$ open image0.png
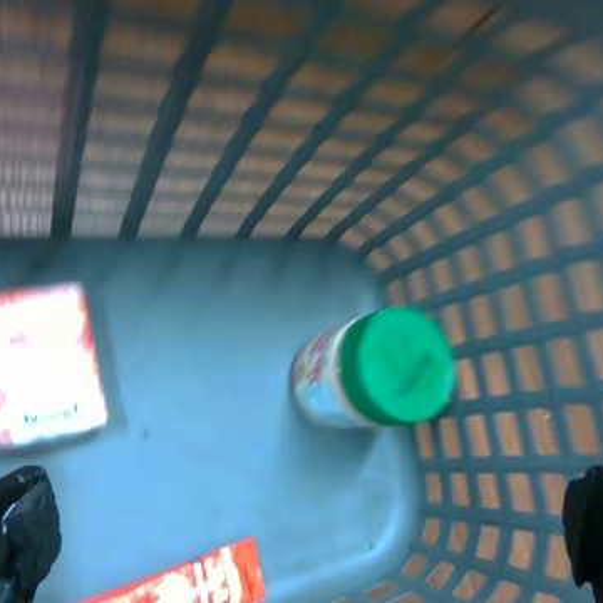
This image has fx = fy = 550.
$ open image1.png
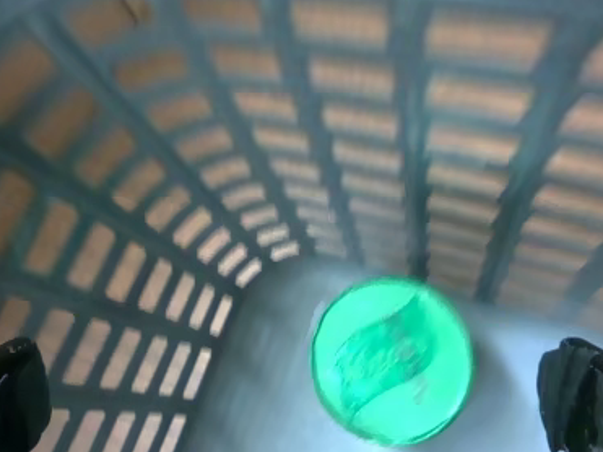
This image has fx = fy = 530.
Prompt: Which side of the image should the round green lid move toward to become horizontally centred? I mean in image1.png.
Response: left

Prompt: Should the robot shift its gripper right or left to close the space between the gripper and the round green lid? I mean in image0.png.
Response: right

